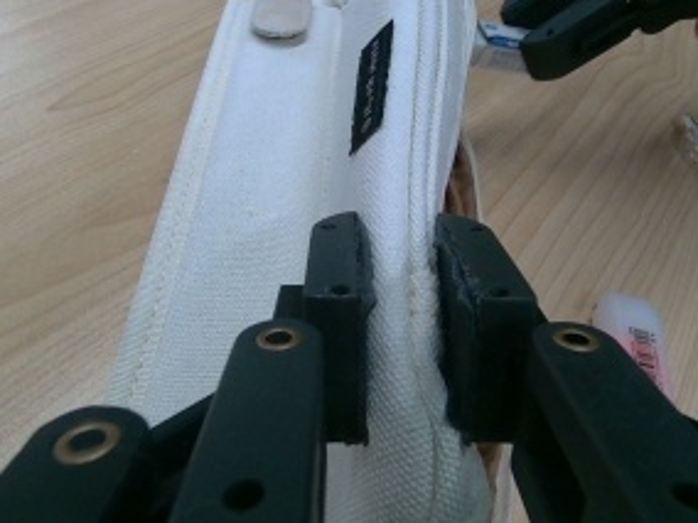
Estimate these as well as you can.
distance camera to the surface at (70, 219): 0.187 metres.
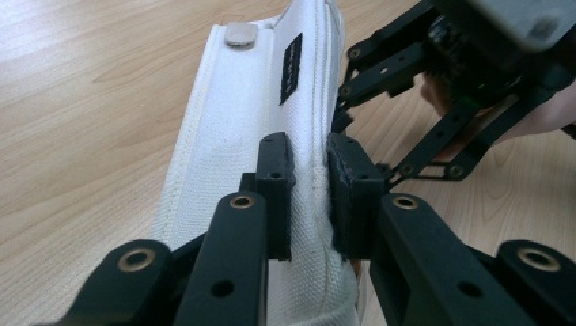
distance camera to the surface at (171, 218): 0.162 metres.
